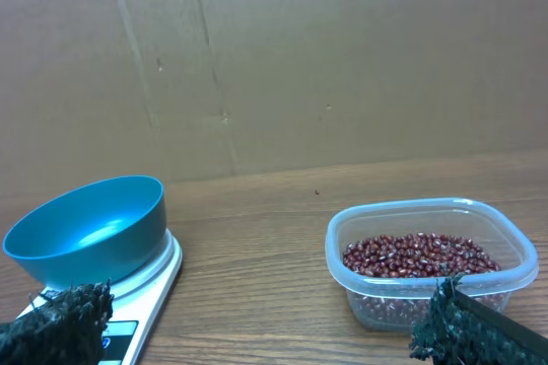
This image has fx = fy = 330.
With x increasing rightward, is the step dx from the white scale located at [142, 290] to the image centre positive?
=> Yes
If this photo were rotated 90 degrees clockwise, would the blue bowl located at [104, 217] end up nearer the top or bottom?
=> Top
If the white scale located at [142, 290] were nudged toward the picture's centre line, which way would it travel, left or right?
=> Right
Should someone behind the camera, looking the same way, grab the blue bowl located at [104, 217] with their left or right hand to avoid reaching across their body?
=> Left
